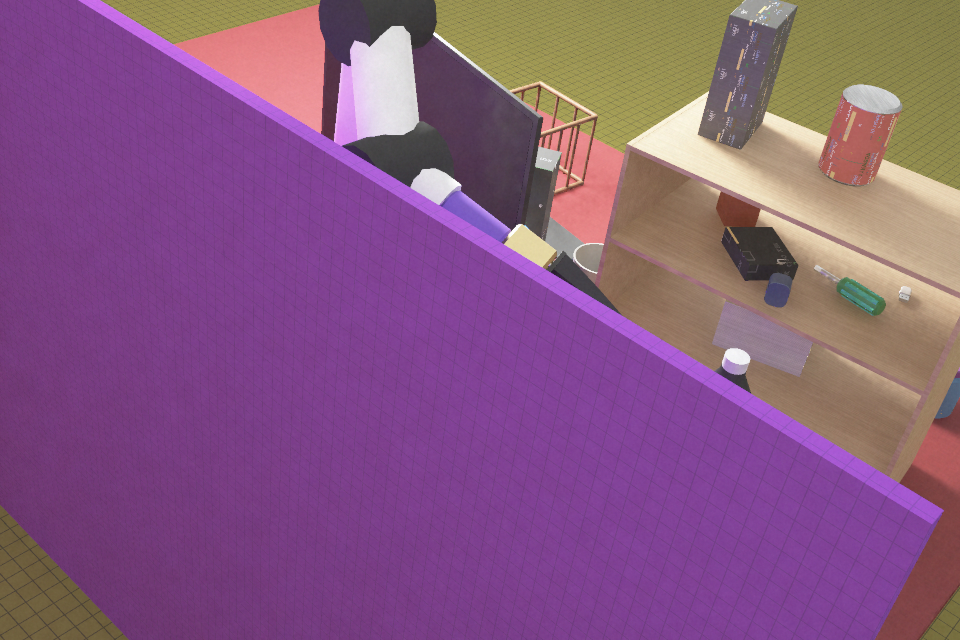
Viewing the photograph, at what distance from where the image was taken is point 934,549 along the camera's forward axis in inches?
62.04

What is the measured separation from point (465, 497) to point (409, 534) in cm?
13.1

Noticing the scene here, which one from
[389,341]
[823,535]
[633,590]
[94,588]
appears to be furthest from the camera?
[94,588]

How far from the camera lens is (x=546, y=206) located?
1.89m

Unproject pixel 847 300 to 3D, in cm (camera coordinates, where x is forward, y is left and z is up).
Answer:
(151.0, -48.6, 2.6)

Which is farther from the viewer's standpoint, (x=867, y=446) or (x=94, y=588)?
(x=94, y=588)

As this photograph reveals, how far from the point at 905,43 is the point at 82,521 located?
4026 millimetres

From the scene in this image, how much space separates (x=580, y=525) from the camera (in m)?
1.05

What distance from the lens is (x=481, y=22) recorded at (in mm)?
4396

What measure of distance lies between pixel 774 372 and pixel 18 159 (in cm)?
108.6

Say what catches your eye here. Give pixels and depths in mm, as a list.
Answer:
- can (859, 135): 1416 mm
- box (746, 70): 1445 mm

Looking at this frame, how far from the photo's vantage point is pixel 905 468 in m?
1.64

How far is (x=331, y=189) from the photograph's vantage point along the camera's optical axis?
3.640 feet

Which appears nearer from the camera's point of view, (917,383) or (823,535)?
(823,535)

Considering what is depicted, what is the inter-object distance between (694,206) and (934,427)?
1.760ft

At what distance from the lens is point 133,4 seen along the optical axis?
162.85 inches

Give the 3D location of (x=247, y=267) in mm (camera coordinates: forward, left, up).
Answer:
(1271, 259, 58)

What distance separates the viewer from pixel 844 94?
56.03 inches
